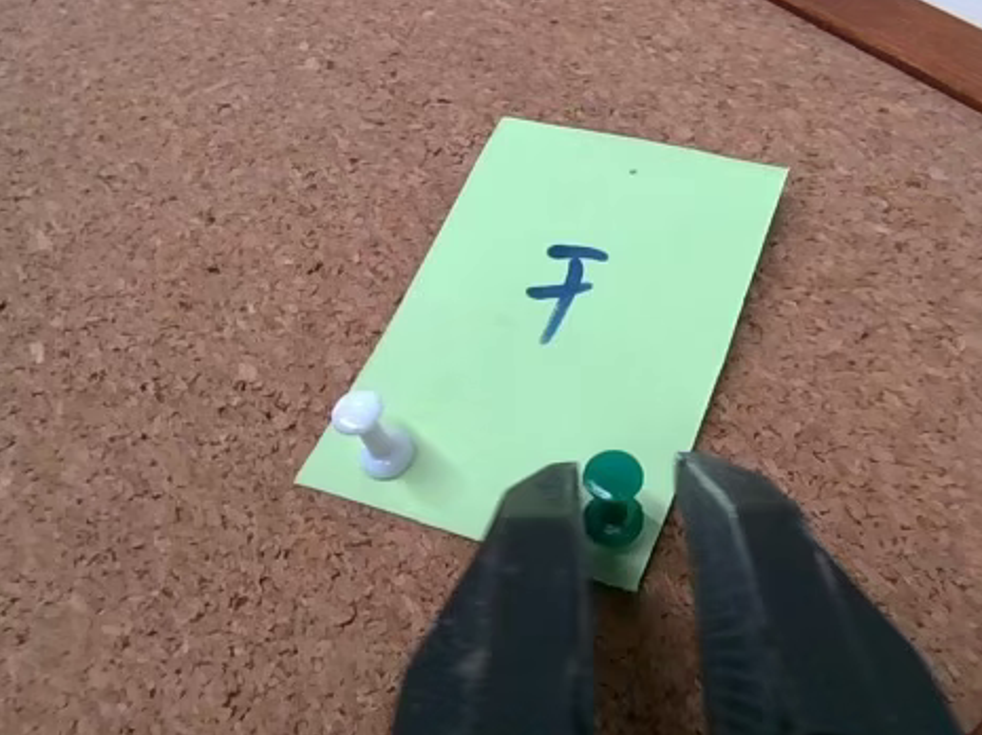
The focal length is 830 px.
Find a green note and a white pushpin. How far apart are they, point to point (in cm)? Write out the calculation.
Green note: at (505, 387), depth ≈ 12.3 cm
White pushpin: at (387, 446), depth ≈ 11.3 cm
Offset across the image ≈ 1.8 cm
Depth offset = 12.3 - 11.3 = 1.0 cm
Distance = √(offset across the image² + depth offset²) = √(1.8² + 1.0²) = 2.1 cm
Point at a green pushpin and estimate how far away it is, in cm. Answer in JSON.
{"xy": [613, 478], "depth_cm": 9.7}
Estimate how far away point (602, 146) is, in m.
0.15
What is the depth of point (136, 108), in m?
0.17
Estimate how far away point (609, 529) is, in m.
0.10
